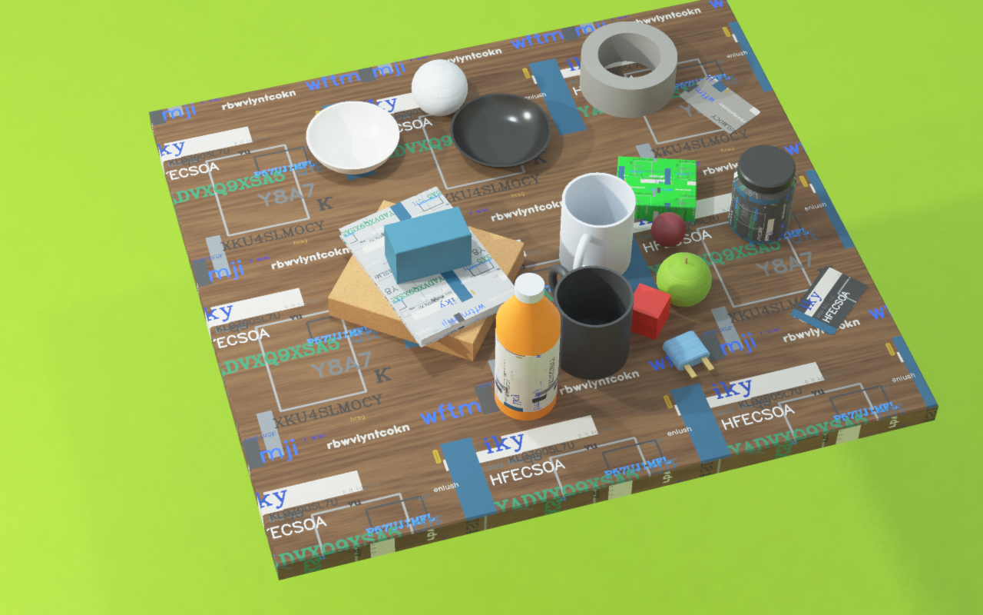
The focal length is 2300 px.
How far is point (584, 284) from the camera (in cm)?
250.3
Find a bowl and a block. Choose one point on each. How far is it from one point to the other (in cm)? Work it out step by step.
Bowl: pixel (352, 137), depth ≈ 271.9 cm
Block: pixel (650, 310), depth ≈ 251.3 cm
Gap in the image plane ≈ 39.5 cm
Depth gap = 271.9 - 251.3 = 20.6 cm
Total distance = sqrt(gap in the image plane^2 + depth gap^2) = sqrt(39.5^2 + 20.6^2) = 44.5 cm
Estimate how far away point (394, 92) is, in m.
2.772
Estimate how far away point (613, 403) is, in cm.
248.1
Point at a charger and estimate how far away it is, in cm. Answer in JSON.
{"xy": [687, 353], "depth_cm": 250.6}
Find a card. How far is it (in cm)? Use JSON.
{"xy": [719, 104], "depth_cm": 276.4}
